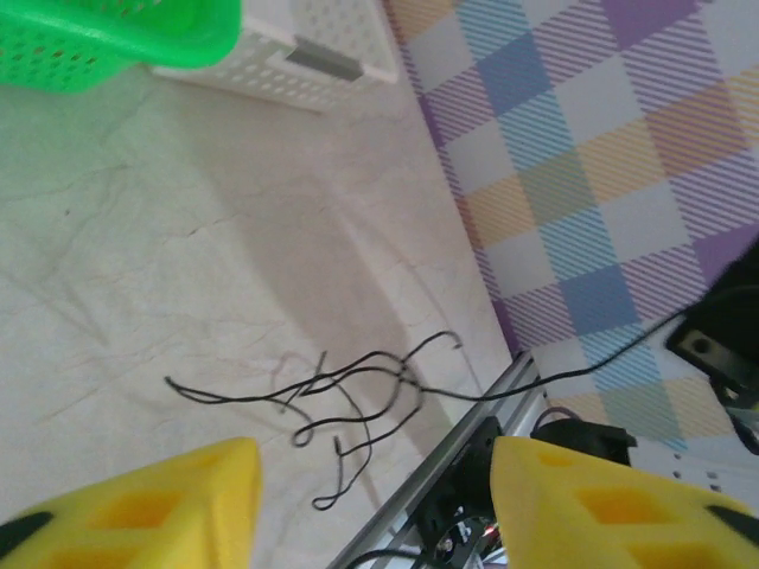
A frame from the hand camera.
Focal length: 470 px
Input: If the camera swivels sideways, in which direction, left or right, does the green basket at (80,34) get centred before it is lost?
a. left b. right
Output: a
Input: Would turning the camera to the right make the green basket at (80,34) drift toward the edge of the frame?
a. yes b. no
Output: a
